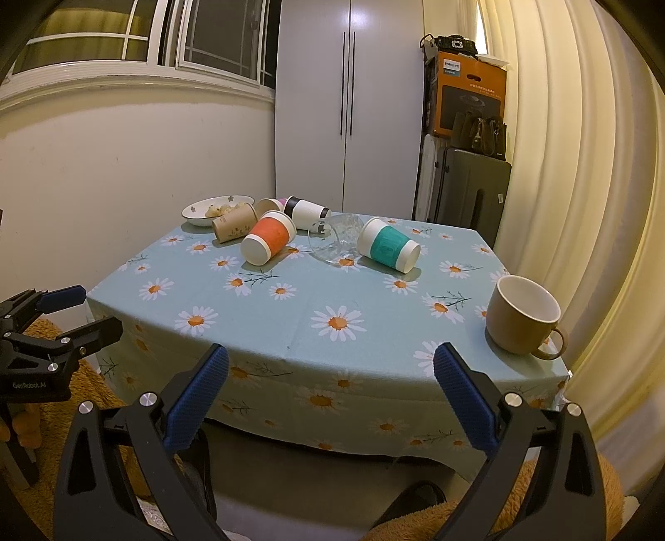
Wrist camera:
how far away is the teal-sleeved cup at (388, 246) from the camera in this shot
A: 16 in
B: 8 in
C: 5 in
A
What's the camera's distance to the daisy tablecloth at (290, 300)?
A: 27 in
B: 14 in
B
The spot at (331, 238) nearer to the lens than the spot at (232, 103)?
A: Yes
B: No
A
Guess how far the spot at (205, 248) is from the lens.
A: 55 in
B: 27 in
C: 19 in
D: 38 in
C
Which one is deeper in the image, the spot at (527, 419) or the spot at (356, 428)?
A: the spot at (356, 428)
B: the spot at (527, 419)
A
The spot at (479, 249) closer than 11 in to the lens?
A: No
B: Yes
A
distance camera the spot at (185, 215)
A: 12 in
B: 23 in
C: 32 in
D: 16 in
B
